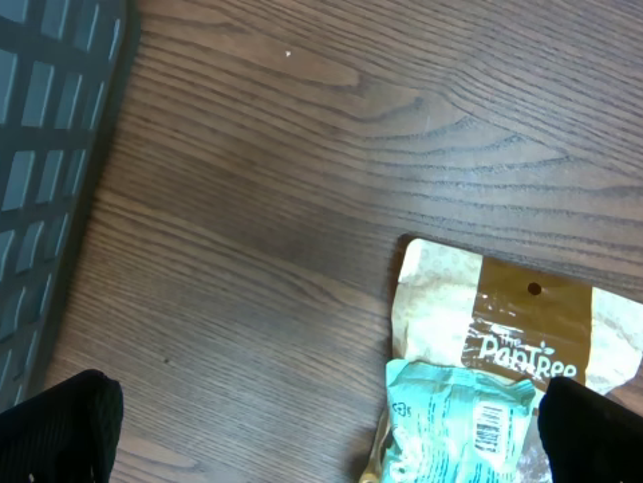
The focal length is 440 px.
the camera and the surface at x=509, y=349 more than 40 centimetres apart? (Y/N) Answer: N
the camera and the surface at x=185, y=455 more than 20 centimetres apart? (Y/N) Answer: Y
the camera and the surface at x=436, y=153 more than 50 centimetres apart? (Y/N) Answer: N
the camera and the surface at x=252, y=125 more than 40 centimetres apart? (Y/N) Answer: N
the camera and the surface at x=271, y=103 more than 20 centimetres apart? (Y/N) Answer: Y
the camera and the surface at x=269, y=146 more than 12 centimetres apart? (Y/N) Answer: Y
